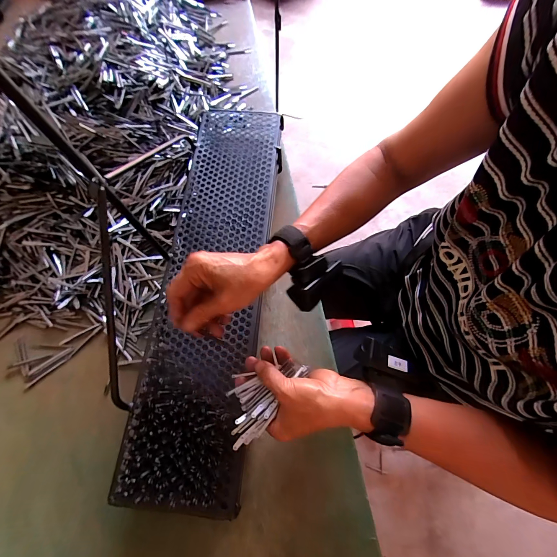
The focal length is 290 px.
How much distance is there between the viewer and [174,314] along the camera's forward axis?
0.978 feet

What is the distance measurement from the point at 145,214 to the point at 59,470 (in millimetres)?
394

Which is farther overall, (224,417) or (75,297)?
(75,297)

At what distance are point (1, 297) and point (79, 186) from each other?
0.741 feet

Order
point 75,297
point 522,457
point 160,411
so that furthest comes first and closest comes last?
point 75,297, point 160,411, point 522,457

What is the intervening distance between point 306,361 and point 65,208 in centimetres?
47.2

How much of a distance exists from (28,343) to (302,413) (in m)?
0.46

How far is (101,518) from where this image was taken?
371 mm

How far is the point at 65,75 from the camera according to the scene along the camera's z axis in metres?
0.51

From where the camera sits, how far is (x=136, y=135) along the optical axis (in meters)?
0.51

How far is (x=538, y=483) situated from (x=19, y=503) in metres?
0.60

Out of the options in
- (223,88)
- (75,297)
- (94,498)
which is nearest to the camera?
(94,498)

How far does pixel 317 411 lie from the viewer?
0.27 metres

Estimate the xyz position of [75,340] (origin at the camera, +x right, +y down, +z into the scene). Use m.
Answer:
(-0.323, 0.098, 0.455)

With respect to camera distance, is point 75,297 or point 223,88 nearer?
point 75,297

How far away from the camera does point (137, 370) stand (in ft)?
1.42

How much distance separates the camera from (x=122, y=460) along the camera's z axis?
32.6cm

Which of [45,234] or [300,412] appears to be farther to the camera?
[45,234]

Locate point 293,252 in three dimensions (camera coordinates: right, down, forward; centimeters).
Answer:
(1.6, -2.8, 30.8)

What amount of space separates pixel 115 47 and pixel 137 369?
0.61m

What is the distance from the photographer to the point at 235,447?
29.0cm

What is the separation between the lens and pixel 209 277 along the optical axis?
0.921 ft

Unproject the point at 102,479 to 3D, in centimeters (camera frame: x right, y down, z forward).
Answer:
(-23.7, 27.1, 38.7)
